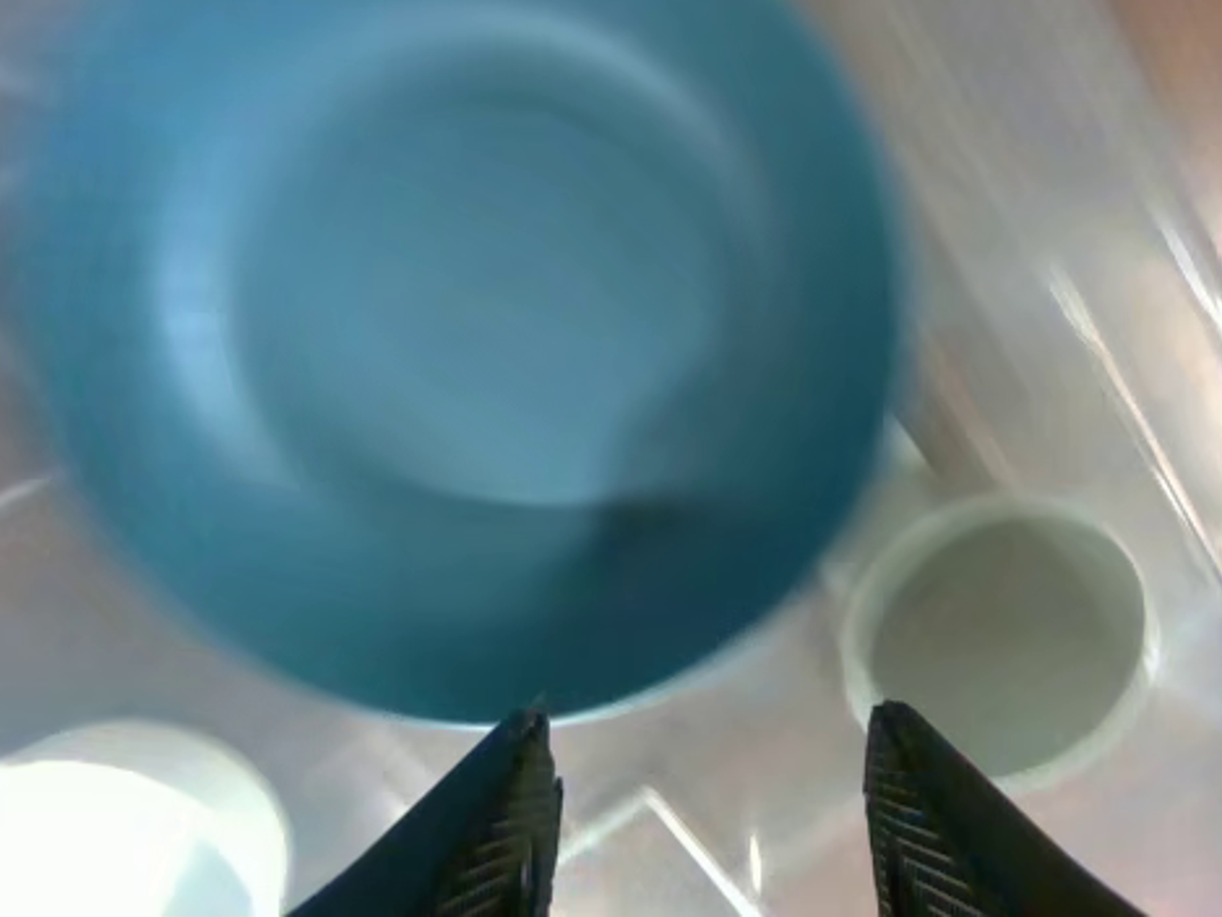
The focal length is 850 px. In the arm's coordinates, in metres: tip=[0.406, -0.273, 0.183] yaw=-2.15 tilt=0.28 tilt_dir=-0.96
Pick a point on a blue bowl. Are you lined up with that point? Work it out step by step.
Blue bowl: at (452, 256)
Spot straight below the gripper: (659, 455)
Gap right in the image ≈ -0.059 m
Gap up in the image ≈ 0.058 m
Image right, in the arm's axes = (cos(yaw), sin(yaw)) = (cos(-2.15), sin(-2.15)) = (-0.547, -0.837)
Image up, in the arm's axes = (-sin(yaw), cos(yaw)) = (0.837, -0.547)
Move = gap right × image right + gap up × image up = -0.059 × (-0.547, -0.837) + 0.058 × (0.837, -0.547) = (0.081, 0.018) m
New position = tip + move = (0.406, -0.273) + (0.081, 0.018) = (0.487, -0.255) m
Distance to move = √(0.081² + 0.018²) = 0.083 m
Lined up (within 0.02 m)? 0.083 ≥ 0.02, so no
